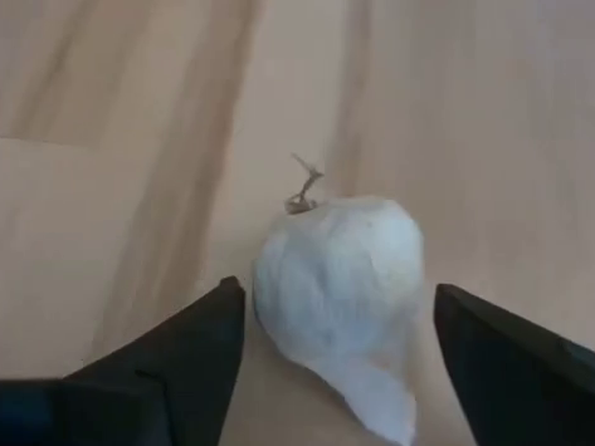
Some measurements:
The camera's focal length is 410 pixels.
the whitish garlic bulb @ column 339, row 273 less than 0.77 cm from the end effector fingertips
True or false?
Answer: false
